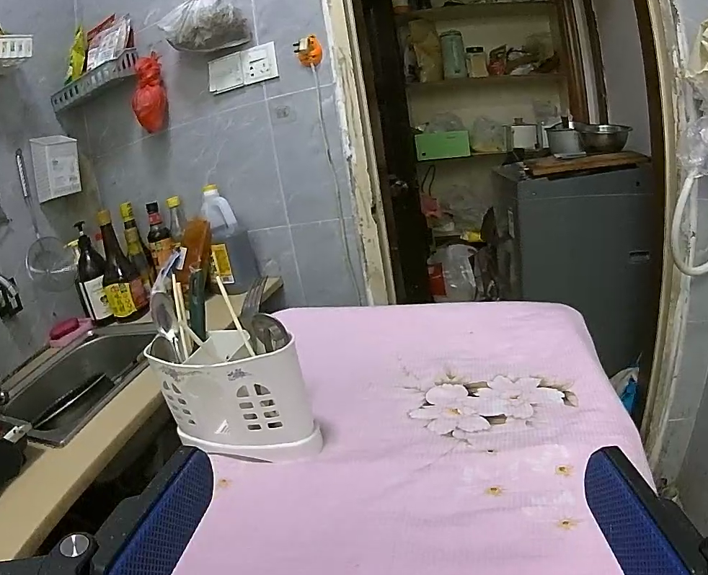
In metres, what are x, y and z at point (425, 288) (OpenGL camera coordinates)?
(0.298, -0.003, -1.832)

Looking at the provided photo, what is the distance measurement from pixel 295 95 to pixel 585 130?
3.225ft

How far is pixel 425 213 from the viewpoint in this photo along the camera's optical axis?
6.340 ft

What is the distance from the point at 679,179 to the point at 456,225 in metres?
1.361

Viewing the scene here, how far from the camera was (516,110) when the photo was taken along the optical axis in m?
2.003

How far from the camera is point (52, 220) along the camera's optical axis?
951 millimetres

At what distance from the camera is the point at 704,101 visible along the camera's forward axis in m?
0.603

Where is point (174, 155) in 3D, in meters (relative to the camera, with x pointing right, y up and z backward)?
(-0.456, 0.337, -1.021)

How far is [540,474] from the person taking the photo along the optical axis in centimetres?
34.5

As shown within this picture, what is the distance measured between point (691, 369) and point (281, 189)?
1.103 m

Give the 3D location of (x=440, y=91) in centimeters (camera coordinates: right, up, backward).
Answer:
(41.3, 100.1, -206.0)

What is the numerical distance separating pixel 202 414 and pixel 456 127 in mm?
1944

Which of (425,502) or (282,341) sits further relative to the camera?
(282,341)

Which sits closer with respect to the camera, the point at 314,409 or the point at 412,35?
the point at 314,409

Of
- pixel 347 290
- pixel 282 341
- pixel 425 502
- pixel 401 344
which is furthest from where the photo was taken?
pixel 347 290

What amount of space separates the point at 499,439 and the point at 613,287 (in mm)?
1080

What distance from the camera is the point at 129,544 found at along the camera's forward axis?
6.6 cm

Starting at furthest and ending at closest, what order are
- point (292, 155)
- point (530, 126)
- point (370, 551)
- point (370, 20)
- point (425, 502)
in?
point (530, 126)
point (370, 20)
point (292, 155)
point (425, 502)
point (370, 551)

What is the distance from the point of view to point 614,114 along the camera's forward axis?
151.6 cm

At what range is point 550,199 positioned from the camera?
118.1 cm

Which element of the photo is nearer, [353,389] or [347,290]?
[353,389]

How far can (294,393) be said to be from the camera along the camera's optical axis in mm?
428

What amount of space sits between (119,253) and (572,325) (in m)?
0.956
